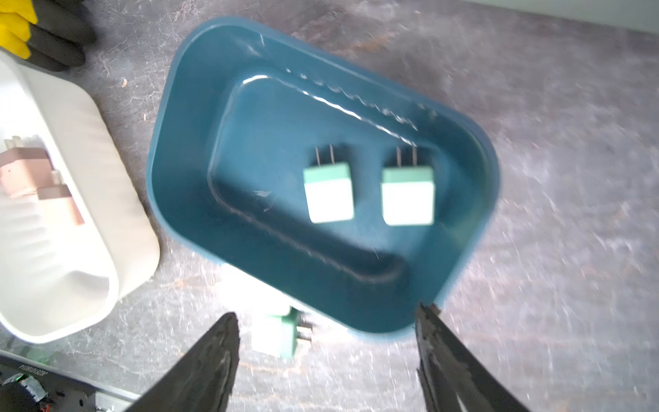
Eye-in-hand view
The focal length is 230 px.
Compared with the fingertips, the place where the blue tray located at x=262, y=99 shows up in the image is higher.
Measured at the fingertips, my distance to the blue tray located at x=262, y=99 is 21 centimeters.
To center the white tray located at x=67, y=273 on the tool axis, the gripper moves 33 centimeters to the left and 12 centimeters down.
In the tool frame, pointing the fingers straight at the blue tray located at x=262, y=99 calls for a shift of 6 centimeters to the left and 7 centimeters up.
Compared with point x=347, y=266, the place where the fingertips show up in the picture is lower.
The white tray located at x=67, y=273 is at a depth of 29 centimeters.
